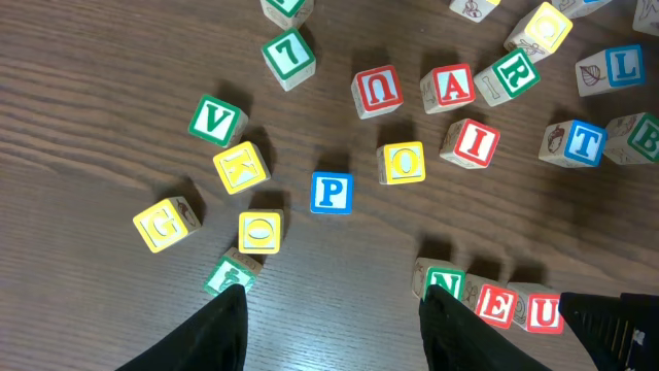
Alignment to the green-topped cube at (x=289, y=57), two components please: lateral and vertical. Give it in metres. Just the number. Use signs: + is right and down. Answer: -0.030, -0.049
distance gripper fingertips→the yellow-topped end cube at (x=259, y=228), in metres? Just the number. Answer: 0.156
How far is the yellow cube at (x=166, y=222) from my fingertips, in metres? Just the number. Answer: 0.185
What is the depth value of the green-topped cube at (x=289, y=57), in metres? Just the number. Answer: 0.242
